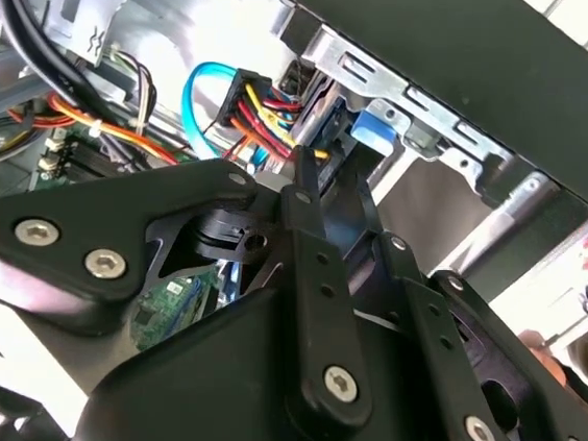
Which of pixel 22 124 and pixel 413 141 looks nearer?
pixel 413 141

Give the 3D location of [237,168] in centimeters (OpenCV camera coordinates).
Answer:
(-1.6, -1.5, 11.5)

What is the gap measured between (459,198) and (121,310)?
0.180 m

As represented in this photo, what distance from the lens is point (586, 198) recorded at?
144mm

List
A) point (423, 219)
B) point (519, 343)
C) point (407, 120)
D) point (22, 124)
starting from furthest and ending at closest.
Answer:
point (22, 124), point (423, 219), point (407, 120), point (519, 343)

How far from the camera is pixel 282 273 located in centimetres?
9.2

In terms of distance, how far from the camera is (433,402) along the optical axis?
0.072m

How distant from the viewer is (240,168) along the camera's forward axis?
0.378 ft

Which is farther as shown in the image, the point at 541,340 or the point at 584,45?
the point at 541,340

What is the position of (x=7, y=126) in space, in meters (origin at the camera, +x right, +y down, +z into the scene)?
(-0.223, -0.073, 0.317)

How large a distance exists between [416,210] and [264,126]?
0.470ft

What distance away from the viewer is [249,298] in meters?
0.083

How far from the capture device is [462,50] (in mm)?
123

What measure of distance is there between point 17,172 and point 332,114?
0.306m

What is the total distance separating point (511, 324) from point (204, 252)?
0.399m

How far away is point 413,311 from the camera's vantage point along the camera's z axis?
0.092 m

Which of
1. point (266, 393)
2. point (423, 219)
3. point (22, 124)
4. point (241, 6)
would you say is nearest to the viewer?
point (266, 393)

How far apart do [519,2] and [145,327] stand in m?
0.419

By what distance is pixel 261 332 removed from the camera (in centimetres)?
7.6

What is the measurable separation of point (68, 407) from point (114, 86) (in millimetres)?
289

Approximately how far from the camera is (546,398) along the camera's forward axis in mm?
87

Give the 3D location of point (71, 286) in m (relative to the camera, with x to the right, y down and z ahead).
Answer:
(-0.034, 0.010, 0.063)

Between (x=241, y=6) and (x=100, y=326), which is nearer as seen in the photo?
(x=100, y=326)
